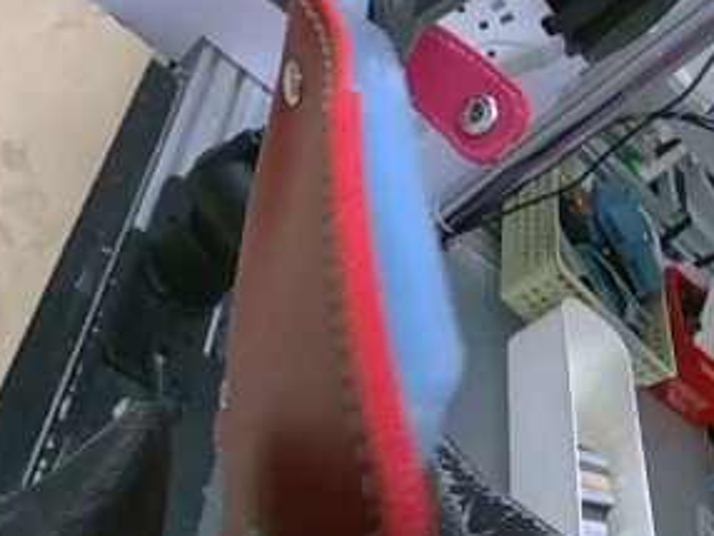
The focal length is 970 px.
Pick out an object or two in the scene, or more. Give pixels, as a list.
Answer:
- holder (310,277)

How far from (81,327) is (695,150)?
23.61 inches

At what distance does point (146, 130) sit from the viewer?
80.7 cm

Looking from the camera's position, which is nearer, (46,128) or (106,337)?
(106,337)

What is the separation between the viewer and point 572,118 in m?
0.909

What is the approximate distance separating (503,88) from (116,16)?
75.1 cm

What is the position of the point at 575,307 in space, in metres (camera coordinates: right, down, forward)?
(0.216, 0.039, 0.970)

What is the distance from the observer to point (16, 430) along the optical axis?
22.73 inches

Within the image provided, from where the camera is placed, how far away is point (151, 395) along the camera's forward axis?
2.159 feet

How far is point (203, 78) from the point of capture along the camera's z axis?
896mm

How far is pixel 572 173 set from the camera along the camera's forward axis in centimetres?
120.2

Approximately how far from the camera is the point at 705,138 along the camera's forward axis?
3.059 ft

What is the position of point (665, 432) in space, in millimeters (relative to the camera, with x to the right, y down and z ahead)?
(945, 506, 3005)

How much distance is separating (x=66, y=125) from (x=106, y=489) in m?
0.682

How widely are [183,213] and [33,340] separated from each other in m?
0.185

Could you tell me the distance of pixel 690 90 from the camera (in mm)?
844

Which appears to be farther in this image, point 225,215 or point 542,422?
point 542,422

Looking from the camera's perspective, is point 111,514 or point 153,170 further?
point 153,170
